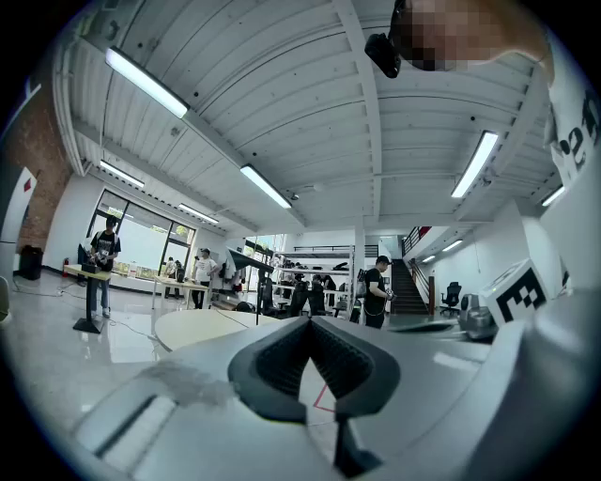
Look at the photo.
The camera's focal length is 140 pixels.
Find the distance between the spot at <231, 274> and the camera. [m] 4.50 meters.
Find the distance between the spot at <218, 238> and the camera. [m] 4.21 meters.
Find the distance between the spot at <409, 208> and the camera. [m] 2.35 meters.
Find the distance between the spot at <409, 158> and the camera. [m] 1.36 meters.
